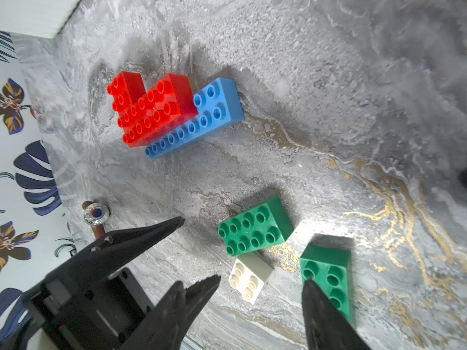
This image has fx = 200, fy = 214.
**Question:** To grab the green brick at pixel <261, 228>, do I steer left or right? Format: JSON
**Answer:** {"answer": "right"}

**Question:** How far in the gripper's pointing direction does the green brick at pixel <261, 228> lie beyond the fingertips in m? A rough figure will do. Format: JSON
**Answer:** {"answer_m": 0.06}

